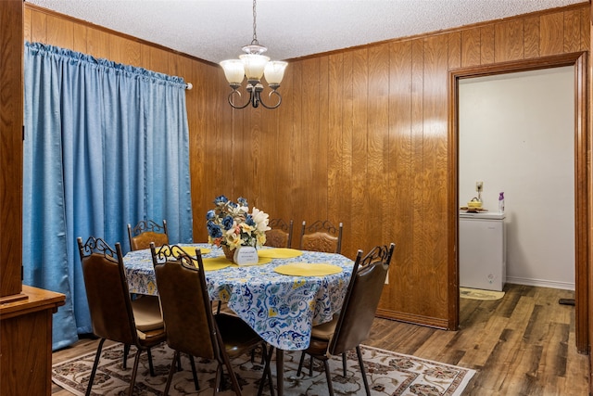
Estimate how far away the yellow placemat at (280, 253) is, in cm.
307.5
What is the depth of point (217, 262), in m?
2.670
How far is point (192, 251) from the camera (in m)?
3.096
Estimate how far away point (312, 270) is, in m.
2.488
